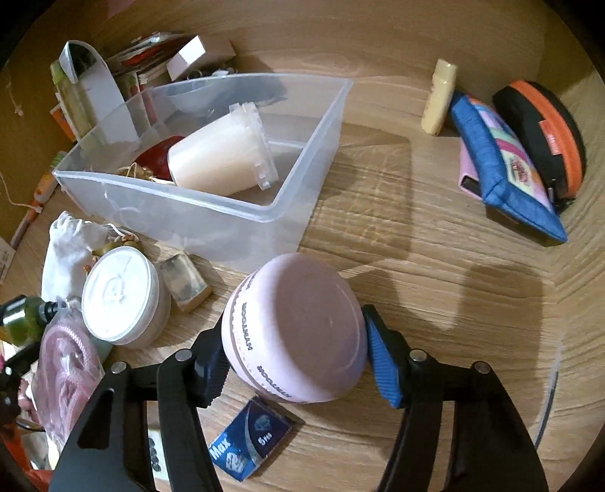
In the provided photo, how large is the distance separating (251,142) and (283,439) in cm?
17.1

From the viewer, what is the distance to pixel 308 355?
6.9 cm

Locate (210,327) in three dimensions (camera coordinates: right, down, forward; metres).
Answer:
(-0.053, 0.045, 0.128)

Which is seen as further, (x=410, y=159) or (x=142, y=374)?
(x=410, y=159)

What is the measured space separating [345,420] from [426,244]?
0.127m

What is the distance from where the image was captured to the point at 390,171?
0.192 m

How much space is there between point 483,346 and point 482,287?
1.74 inches

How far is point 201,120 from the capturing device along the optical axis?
0.225m

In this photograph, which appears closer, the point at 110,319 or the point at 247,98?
the point at 110,319

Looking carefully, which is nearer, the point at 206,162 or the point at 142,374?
the point at 142,374

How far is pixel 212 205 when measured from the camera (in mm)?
82

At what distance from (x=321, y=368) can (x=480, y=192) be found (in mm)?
212

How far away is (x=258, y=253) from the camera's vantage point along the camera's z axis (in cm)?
11.4

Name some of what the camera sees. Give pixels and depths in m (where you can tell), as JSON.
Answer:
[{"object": "cream-coloured cup", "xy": [223, 151], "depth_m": 0.131}, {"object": "blue packet", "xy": [245, 442], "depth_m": 0.087}, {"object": "orange-black case", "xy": [544, 133]}, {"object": "blue pouch", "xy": [502, 166]}, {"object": "clear plastic bin", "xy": [287, 204]}, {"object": "cream tube", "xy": [438, 98], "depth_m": 0.184}]

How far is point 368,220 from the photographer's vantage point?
164 millimetres

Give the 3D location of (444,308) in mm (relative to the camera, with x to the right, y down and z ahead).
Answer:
(94, 36, 126)

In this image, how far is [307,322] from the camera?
76 mm

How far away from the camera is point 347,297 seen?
0.309 ft
